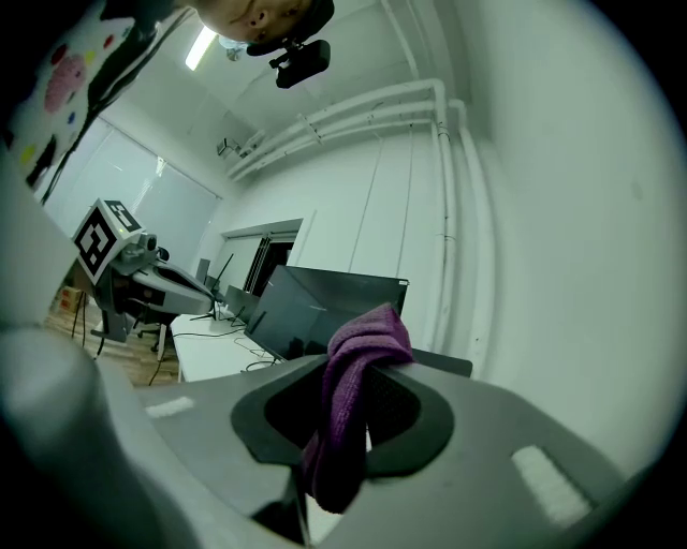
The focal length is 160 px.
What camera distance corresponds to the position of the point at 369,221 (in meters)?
1.09

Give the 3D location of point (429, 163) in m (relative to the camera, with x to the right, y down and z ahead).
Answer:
(0.666, -0.845, 1.015)

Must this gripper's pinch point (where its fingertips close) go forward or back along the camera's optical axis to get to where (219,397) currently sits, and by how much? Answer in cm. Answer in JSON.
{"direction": "back", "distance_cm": 5.9}

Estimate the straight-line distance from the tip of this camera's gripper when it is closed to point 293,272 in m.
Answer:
0.63

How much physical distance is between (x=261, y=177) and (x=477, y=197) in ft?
10.71

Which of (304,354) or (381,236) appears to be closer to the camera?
(304,354)

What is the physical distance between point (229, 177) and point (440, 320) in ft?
12.58

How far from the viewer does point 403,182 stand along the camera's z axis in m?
1.07

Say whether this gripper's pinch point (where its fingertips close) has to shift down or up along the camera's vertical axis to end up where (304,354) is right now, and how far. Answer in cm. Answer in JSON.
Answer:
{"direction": "down", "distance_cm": 20.8}

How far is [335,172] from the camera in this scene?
1.50 metres

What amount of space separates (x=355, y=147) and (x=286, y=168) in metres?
1.21

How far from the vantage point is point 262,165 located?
2122 mm

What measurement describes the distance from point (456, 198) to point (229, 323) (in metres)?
1.82

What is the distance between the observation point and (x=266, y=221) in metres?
1.80

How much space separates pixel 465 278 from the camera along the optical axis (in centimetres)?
70.2

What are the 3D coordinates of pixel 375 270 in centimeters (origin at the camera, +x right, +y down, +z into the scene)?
(19.3, -1.7, 95.7)

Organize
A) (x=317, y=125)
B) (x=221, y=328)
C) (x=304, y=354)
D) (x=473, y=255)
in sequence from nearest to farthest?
1. (x=304, y=354)
2. (x=473, y=255)
3. (x=221, y=328)
4. (x=317, y=125)

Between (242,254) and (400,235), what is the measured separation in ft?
7.16

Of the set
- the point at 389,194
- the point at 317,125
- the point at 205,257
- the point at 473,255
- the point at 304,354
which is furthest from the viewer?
the point at 205,257

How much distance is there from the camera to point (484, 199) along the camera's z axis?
0.67m

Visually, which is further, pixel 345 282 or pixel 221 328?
pixel 221 328

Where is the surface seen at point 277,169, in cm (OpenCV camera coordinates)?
(-108.2, -172.0, 231.5)

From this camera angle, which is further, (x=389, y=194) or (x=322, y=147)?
(x=322, y=147)

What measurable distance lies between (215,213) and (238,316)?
94.18 inches

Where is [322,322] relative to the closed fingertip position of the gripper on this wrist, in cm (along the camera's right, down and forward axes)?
(-6.0, 10.7, 41.1)

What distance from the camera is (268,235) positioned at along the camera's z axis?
1.95 m

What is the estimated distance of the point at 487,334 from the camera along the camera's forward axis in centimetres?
51.6
